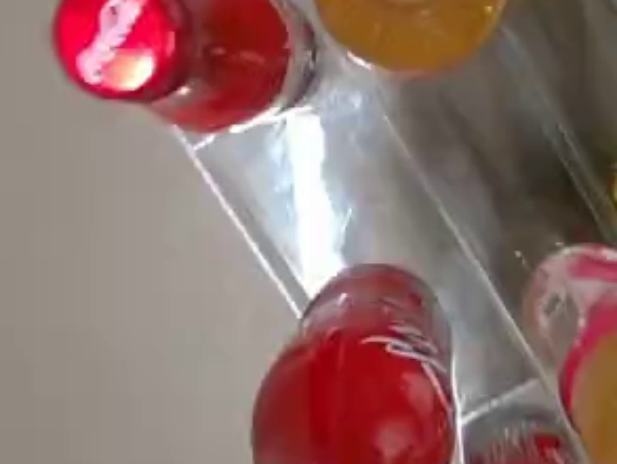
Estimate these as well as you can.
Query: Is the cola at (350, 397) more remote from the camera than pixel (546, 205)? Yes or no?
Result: No.
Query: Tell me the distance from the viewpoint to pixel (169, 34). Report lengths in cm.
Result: Roughly 17.8 centimeters.
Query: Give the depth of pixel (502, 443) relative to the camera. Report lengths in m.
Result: Roughly 0.338 meters.
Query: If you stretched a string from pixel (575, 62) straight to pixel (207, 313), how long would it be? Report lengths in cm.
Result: Roughly 28.3 centimeters.
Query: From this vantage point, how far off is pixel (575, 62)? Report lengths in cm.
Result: Roughly 48.7 centimeters.
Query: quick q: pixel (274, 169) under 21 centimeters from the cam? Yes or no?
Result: No.
